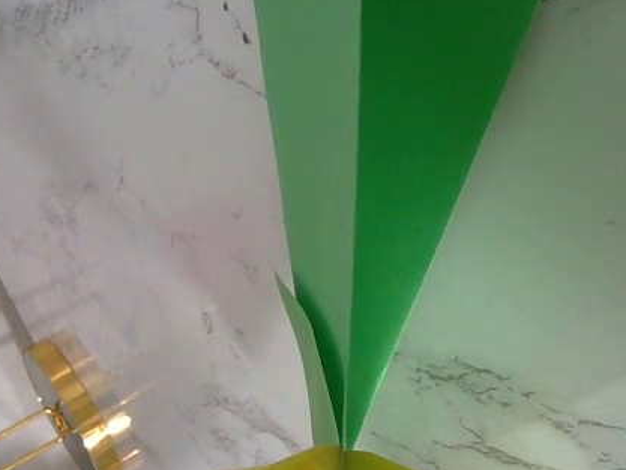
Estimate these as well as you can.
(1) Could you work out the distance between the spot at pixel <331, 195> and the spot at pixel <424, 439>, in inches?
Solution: roughly 3.0 in
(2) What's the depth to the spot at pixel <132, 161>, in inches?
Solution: roughly 9.5 in
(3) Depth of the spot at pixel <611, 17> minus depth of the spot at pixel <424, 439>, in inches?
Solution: roughly -3.1 in
